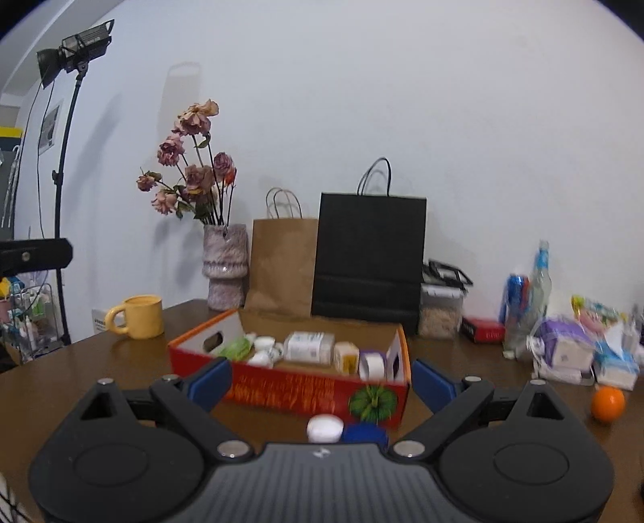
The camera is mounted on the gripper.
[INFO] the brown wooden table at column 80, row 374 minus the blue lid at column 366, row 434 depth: 0.07 m
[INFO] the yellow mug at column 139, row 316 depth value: 0.55 m
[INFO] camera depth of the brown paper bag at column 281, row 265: 0.78 m
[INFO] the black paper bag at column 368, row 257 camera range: 0.68 m
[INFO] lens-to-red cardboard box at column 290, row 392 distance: 0.35 m
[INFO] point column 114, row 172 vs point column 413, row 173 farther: Point column 114, row 172
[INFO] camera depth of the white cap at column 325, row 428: 0.31 m
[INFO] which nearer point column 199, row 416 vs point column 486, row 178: Point column 199, row 416
